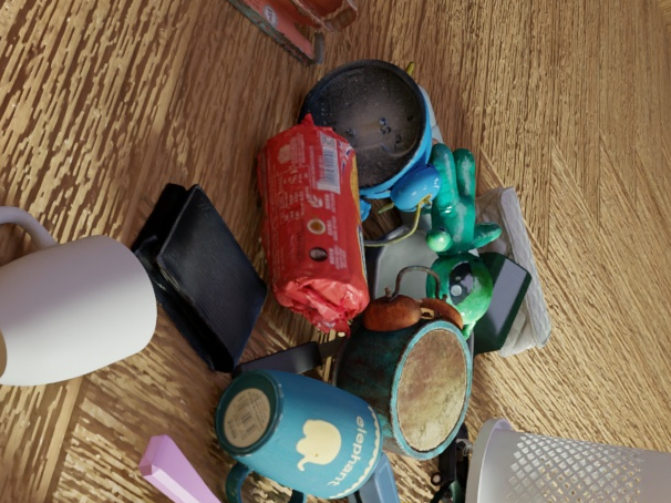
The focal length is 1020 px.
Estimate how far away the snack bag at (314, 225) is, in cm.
79.7
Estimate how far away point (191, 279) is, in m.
0.70
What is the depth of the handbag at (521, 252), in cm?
120.9
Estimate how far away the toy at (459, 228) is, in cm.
95.1
